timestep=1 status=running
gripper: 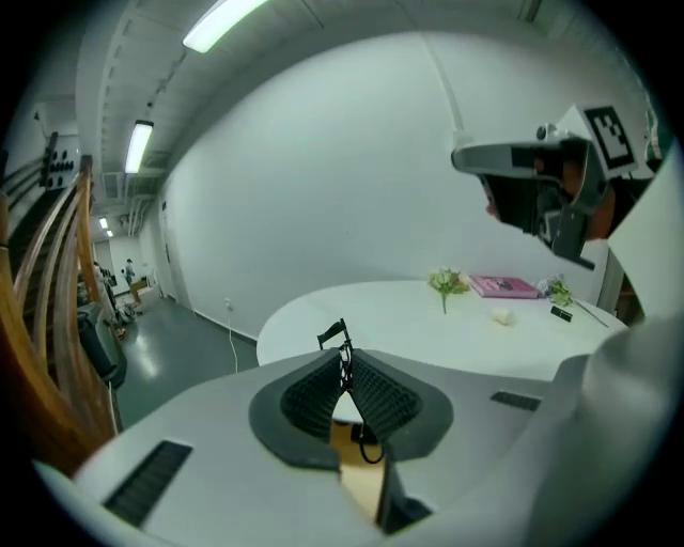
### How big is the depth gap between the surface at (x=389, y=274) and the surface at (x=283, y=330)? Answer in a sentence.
Along the optical axis, the surface at (x=389, y=274) is offset behind the surface at (x=283, y=330) by 33.8 cm.

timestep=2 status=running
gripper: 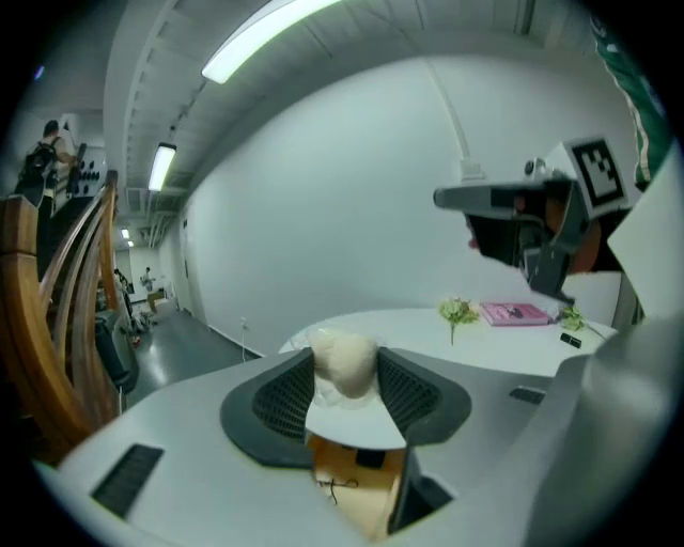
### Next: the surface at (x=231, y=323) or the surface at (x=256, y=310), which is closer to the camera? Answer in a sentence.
Comparing the surface at (x=231, y=323) and the surface at (x=256, y=310), the smaller distance from the camera belongs to the surface at (x=256, y=310).

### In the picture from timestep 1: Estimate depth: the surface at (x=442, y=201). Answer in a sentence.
From where the picture was taken, the surface at (x=442, y=201) is about 55.6 cm away.

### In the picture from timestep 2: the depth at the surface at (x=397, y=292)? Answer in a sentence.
By my estimate, the surface at (x=397, y=292) is 71.0 cm from the camera.

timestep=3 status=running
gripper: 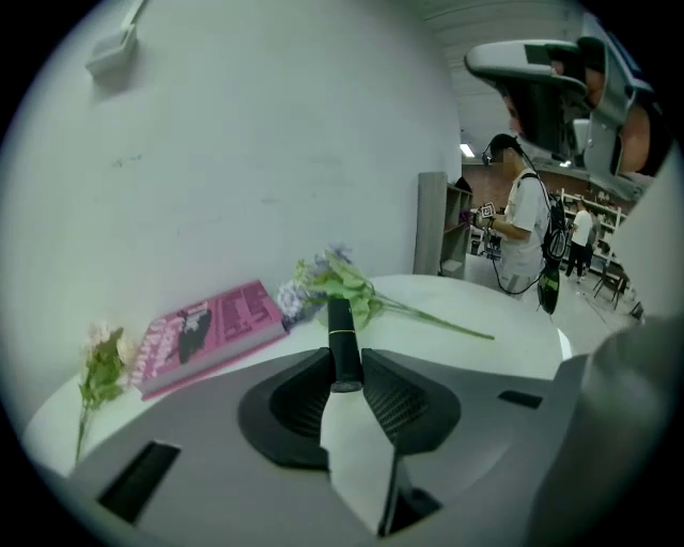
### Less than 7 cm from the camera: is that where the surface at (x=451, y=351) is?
Nope

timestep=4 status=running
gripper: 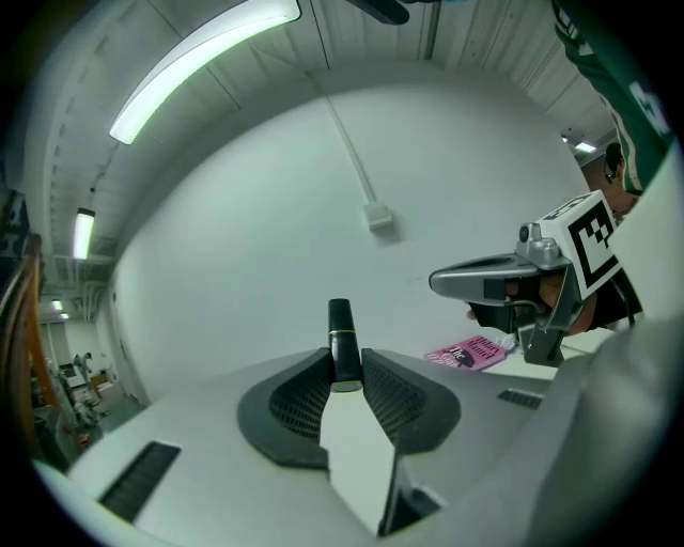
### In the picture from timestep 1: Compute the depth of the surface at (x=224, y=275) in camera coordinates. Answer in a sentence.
The surface at (x=224, y=275) sits 122.2 cm from the camera.

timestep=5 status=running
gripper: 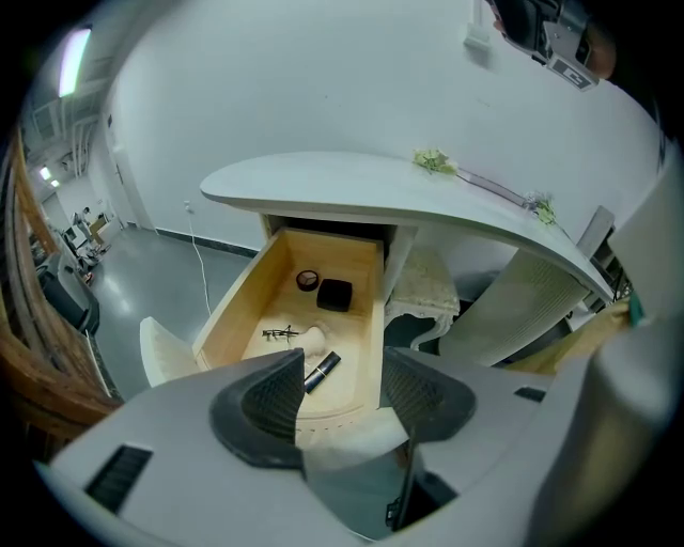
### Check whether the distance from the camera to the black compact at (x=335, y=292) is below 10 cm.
Nope

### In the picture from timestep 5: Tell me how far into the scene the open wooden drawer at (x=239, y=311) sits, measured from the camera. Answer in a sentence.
The distance from the camera to the open wooden drawer at (x=239, y=311) comes out to 22.4 cm.

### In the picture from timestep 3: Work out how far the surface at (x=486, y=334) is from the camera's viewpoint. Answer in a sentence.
The surface at (x=486, y=334) is at a depth of 17.7 cm.

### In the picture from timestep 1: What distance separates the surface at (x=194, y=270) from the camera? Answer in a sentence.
By my estimate, the surface at (x=194, y=270) is 144.6 cm from the camera.

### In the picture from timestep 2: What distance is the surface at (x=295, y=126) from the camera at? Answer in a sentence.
The surface at (x=295, y=126) lies at roughly 82.7 cm from the camera.

